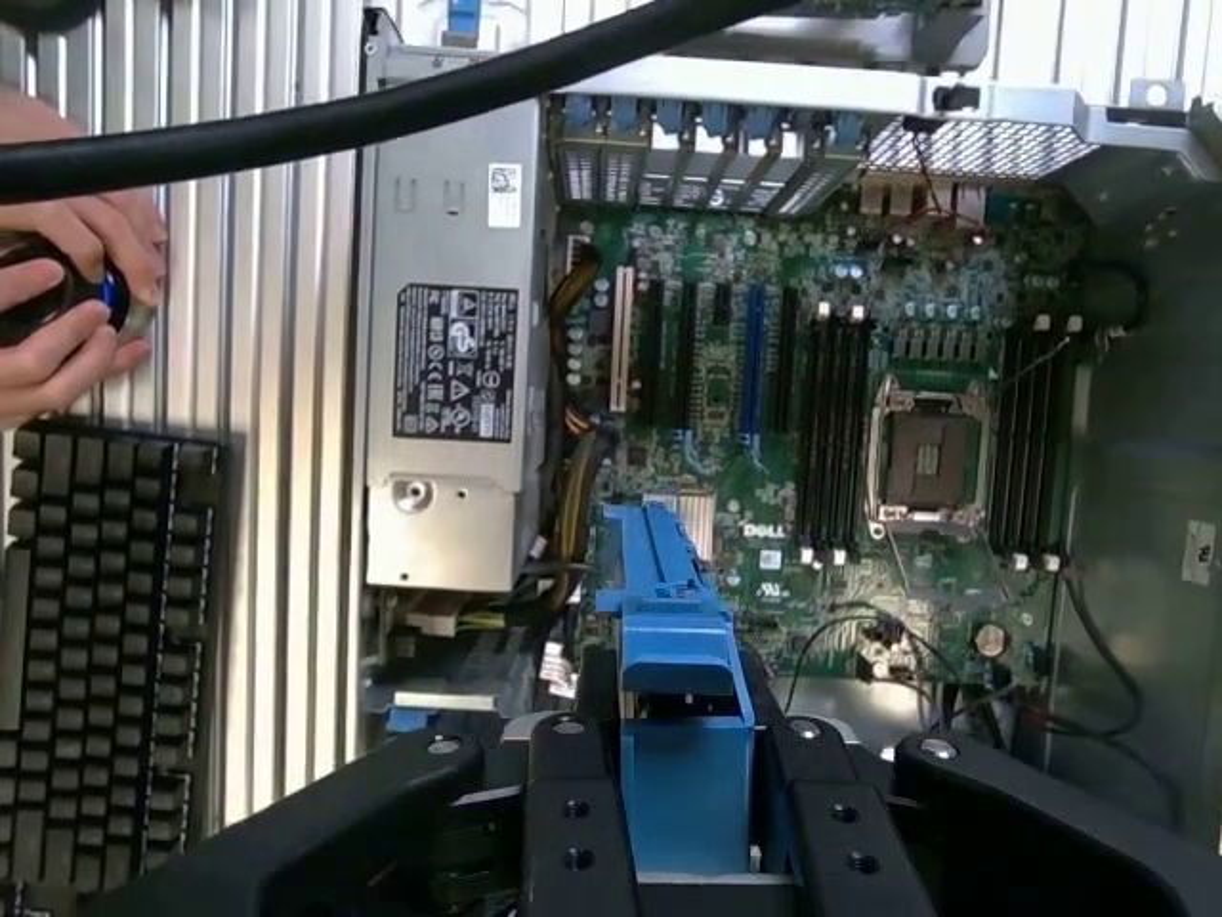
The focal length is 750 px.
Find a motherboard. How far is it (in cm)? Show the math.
Location: (842, 383)
Opposite edges: (606, 419), (1066, 433)
Size in the image = √((1066 − 606)² + (433 − 419)²) = 460 px
True size ≈ 29.3 cm
Distance from the camera = focal length × true size / size in the image = 750 × 29.3 / 460 = 47.8 cm
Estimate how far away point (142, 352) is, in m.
0.472
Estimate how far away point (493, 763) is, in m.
0.108
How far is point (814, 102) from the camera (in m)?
0.307
